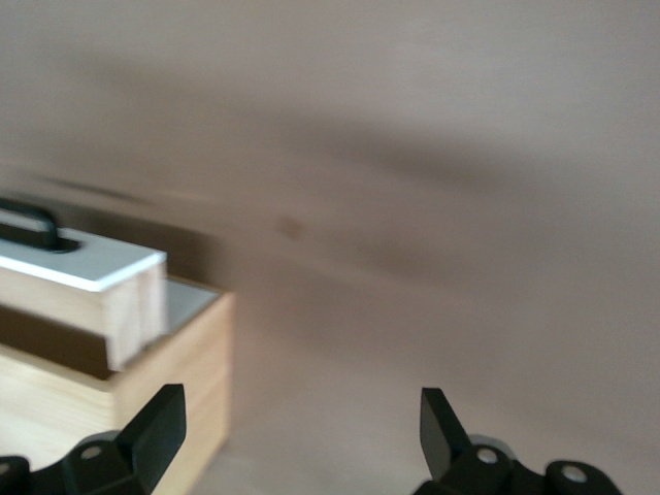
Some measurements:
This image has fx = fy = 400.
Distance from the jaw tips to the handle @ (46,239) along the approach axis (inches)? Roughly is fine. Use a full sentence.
The forward distance from the fingertips along the gripper's pointing direction to the handle @ (46,239) is 9 in.

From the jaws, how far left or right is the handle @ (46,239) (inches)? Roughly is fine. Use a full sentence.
Laterally, the handle @ (46,239) lies away from the gripper tips by 10 in left.

